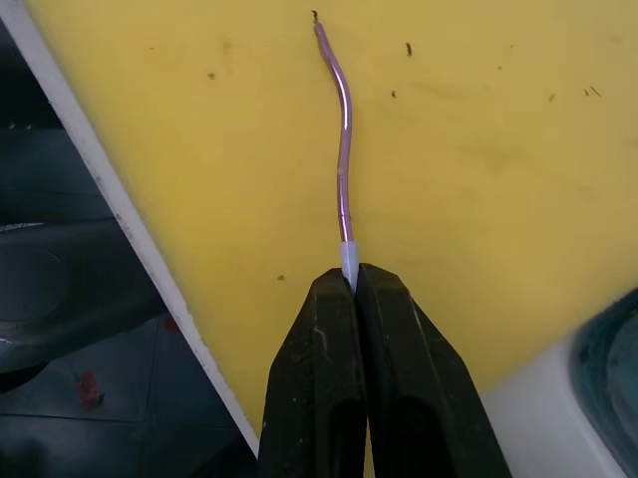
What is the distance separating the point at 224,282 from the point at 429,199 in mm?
68

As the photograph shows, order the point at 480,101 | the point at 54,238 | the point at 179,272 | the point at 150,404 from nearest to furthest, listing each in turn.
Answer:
the point at 179,272
the point at 480,101
the point at 54,238
the point at 150,404

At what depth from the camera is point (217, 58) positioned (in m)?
0.124

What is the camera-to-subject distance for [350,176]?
0.395 ft

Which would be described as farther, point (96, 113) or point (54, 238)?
point (54, 238)

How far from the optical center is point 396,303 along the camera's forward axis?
75 mm

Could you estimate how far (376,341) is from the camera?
7.0 cm

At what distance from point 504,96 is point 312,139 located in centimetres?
7.0

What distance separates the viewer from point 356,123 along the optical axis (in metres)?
0.124

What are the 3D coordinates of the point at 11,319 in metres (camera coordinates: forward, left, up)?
(0.229, 0.184, -0.050)

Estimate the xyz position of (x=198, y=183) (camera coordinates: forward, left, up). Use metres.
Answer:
(0.115, 0.036, 0.016)

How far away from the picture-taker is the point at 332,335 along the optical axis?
0.069 metres

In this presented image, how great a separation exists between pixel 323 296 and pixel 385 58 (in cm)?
9.0

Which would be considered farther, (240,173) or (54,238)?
(54,238)

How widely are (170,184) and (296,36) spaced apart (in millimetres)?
64

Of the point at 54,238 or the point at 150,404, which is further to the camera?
the point at 150,404

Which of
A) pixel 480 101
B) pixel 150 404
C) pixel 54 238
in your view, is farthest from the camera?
pixel 150 404

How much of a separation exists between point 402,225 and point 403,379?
66 mm

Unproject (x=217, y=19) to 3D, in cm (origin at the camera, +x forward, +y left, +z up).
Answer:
(12.6, 3.3, 7.1)

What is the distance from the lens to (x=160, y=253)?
0.109 m

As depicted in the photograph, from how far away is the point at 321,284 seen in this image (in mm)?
86

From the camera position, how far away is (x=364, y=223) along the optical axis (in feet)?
0.388

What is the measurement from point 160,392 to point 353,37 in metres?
0.835
